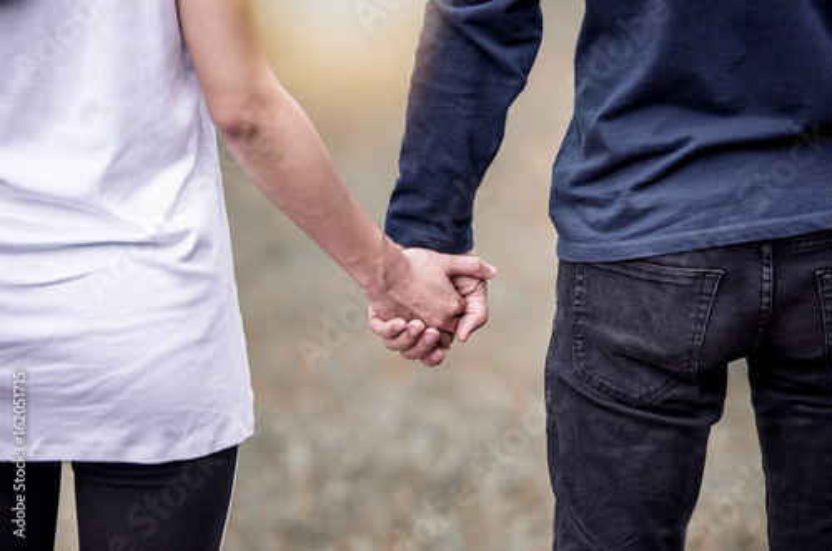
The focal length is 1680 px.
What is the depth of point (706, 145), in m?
1.634
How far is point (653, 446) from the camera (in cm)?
170.7
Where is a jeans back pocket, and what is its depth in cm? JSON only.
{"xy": [639, 327], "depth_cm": 168.3}
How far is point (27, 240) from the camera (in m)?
1.553
